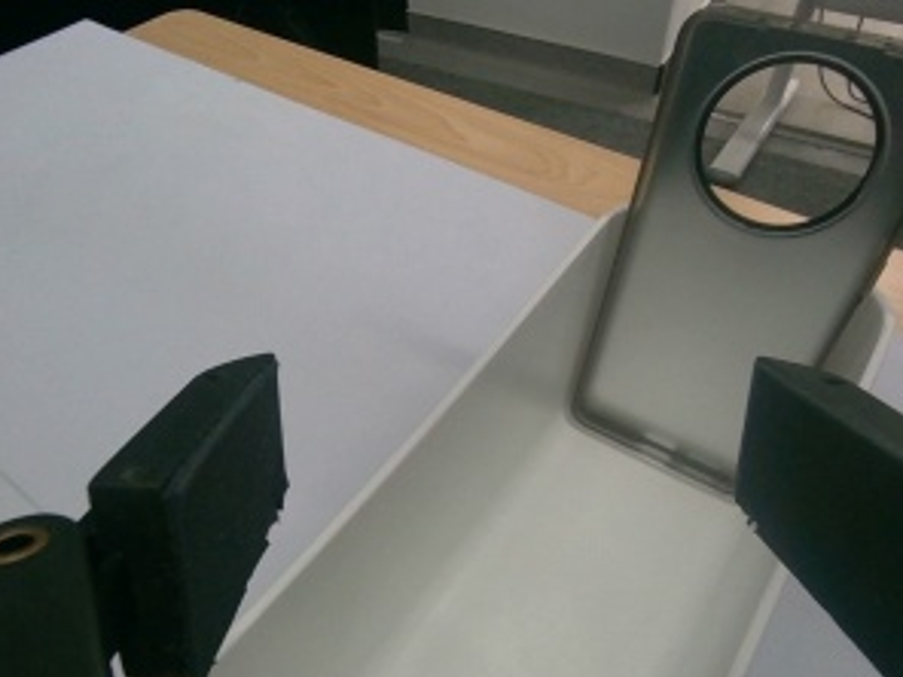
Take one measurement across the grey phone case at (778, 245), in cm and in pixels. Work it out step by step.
True size: about 8.0 cm
Endpoints: (638, 184), (870, 285)
Size in the image = sqrt((870 - 638)^2 + (285 - 184)^2) = 253 px
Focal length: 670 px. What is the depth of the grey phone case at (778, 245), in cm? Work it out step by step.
Depth = focal length * true size / size in the image = 670 * 8.0 / 253 = 21.2 cm
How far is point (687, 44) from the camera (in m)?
0.199
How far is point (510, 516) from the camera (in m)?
0.263
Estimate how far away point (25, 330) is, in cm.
34.3
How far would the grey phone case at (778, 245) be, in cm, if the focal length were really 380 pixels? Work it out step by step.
Depth = focal length * true size / size in the image = 380 * 8.0 / 253 = 12.0 cm
